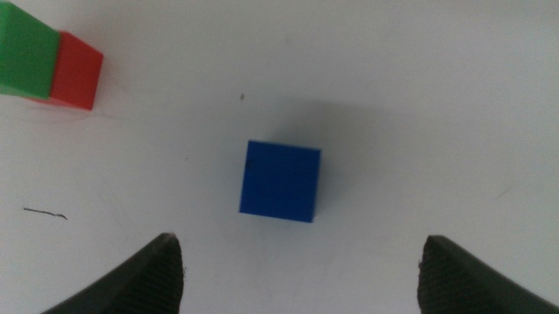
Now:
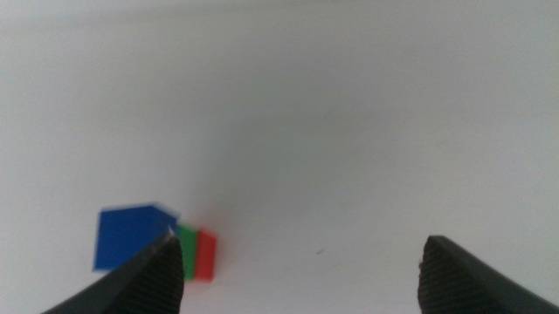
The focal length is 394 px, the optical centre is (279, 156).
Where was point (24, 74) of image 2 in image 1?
out of view
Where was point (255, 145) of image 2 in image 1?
out of view
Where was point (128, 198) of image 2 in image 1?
out of view
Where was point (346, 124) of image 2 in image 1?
out of view
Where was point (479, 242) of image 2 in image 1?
[480, 92]
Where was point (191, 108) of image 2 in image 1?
out of view
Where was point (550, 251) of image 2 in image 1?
out of view
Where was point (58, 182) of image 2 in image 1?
out of view
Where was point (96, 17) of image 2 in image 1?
out of view
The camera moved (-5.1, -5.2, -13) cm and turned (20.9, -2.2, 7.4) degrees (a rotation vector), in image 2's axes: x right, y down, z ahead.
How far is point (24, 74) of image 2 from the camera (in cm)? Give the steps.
In image 1: out of view, so can't triangulate
Depth by eye ≈ 60.9 cm
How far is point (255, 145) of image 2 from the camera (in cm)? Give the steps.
In image 1: out of view, so can't triangulate
Depth by eye ≈ 52.1 cm
